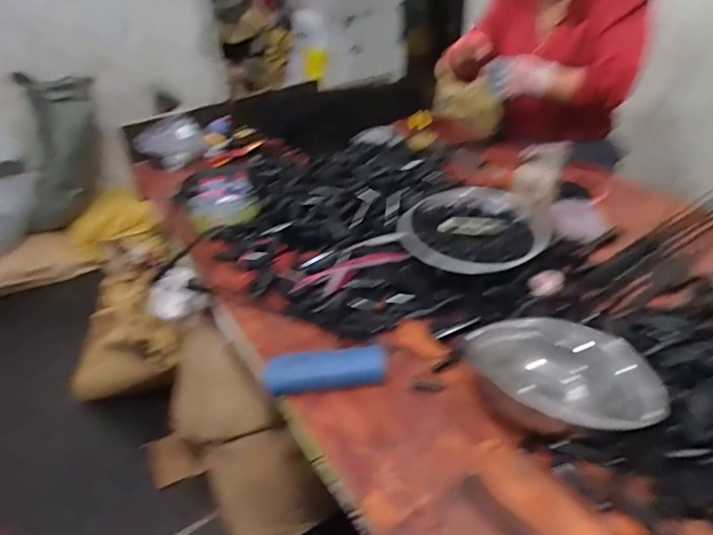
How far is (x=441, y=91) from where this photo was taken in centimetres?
245.8

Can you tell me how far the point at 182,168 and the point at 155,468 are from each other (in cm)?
84.5

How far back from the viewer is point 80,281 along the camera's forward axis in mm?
2212

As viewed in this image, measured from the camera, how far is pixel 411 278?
2.711 ft

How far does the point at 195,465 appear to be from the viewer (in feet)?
4.530

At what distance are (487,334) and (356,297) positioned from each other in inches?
8.86

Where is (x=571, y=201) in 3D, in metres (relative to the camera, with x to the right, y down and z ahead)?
(0.446, -0.138, 1.062)

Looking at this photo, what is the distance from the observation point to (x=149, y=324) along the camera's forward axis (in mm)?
1176

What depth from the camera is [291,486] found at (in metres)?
1.133

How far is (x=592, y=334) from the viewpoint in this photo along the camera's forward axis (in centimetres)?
64.1

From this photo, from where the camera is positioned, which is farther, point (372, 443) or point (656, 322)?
point (656, 322)

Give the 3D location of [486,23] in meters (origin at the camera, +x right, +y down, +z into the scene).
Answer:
(0.375, -0.712, 1.465)

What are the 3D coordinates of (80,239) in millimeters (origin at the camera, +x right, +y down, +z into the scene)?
(-1299, -134, 2248)

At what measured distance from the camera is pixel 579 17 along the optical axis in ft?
4.248

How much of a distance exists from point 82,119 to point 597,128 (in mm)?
2082

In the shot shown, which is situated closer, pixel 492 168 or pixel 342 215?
pixel 342 215

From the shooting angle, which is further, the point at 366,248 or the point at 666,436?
the point at 366,248

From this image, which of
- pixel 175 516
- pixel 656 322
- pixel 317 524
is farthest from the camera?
pixel 175 516

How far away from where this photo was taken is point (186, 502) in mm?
1318

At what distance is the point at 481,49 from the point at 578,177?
0.405m

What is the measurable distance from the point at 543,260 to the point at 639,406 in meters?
0.356

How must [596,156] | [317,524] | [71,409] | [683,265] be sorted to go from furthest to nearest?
[71,409] → [596,156] → [317,524] → [683,265]

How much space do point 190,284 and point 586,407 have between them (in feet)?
2.222
